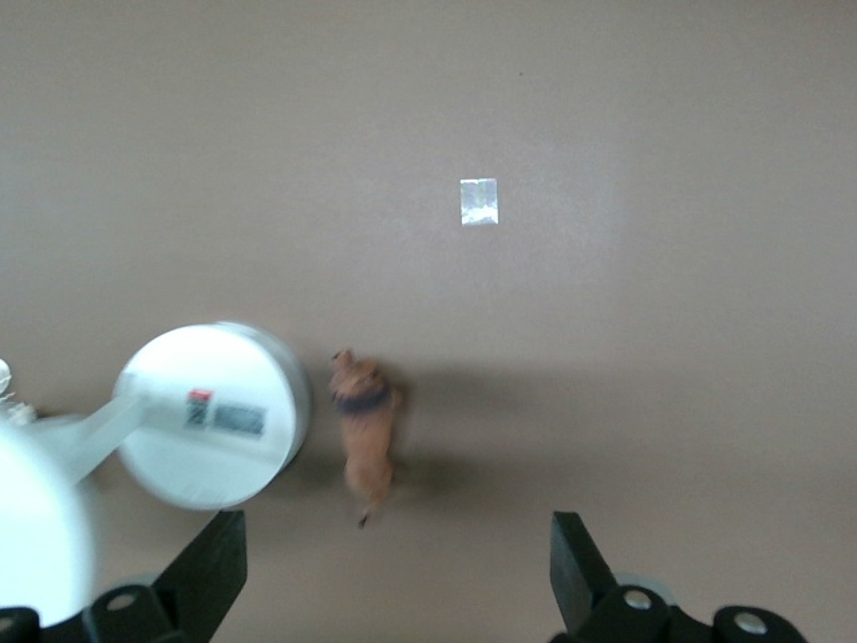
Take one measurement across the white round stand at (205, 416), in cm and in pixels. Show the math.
Physical size ≈ 10.9 cm
Endpoints: (142, 422), (311, 406)
Apparent size = sqrt((311 - 142)^2 + (422 - 406)^2) = 170 px
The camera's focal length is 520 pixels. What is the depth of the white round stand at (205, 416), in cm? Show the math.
Depth = focal length * physical size / apparent size = 520 * 10.9 / 170 = 33.3 cm
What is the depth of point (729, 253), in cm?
33.8
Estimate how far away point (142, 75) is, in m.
0.346
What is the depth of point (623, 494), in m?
0.354
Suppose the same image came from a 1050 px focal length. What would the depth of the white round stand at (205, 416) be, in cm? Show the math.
Depth = focal length * physical size / apparent size = 1050 * 10.9 / 170 = 67.3 cm
